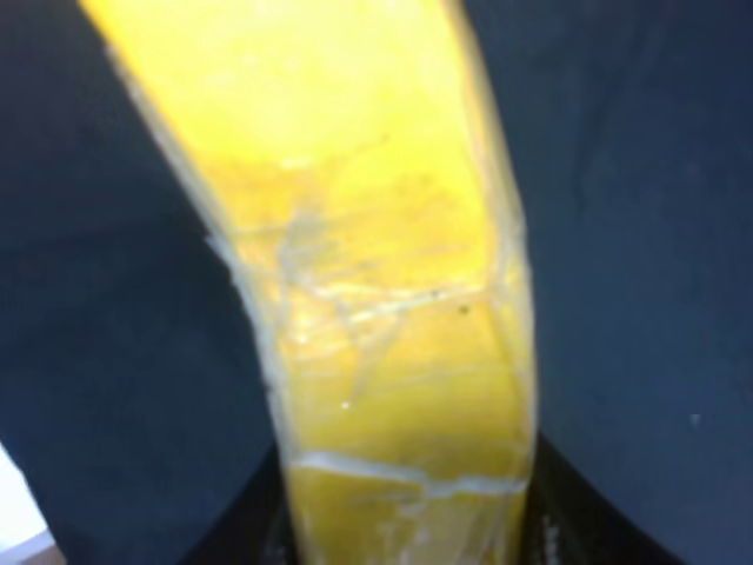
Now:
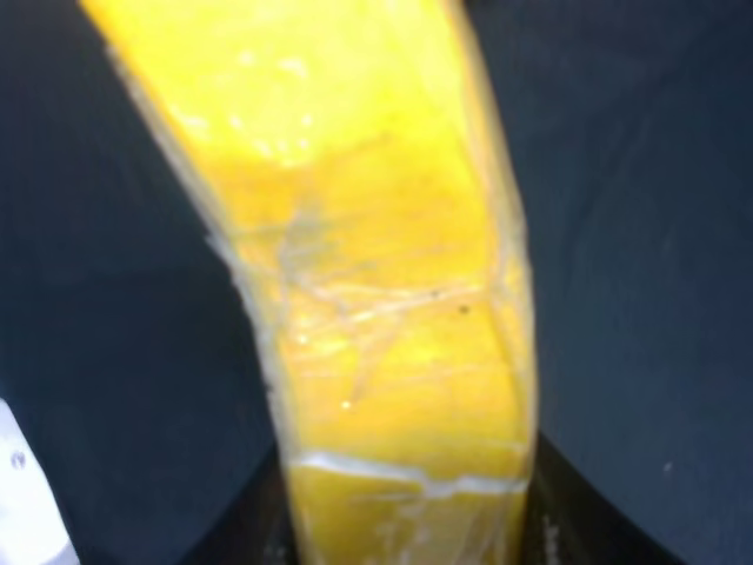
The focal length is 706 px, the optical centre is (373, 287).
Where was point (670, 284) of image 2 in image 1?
[706, 206]
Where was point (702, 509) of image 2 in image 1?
on the gripper
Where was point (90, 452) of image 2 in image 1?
[55, 420]
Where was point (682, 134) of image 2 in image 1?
[722, 28]
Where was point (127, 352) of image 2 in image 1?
[88, 307]
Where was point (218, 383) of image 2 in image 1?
[194, 338]
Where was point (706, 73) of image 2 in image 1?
out of view
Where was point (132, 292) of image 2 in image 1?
[88, 238]
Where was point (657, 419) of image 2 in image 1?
[690, 360]
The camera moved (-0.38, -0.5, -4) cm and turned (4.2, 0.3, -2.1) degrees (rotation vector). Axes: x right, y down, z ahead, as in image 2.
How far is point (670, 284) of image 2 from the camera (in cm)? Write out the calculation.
Match in image 1: (706, 206)
Lens distortion: small
Without the rotation = (706, 206) rotated by (-4.2, -0.3, 2.1) degrees = (702, 270)
Shift in x = 702 - 670 = 32 px
Pixels from centre = 702 - 373 = 329 px
Depth = (focal length * move right - pixels from centre * move ahead) / shift = (706 * (-0.38) - 329 * (-4)) / 32 = (-268.28 - (-1316)) / 32 = 1047.72 / 32 = 32.7 cm
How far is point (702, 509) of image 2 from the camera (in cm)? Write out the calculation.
Match in image 1: it moves with the camera, so can't triangulate
Depth by eye ~ 10.3 cm
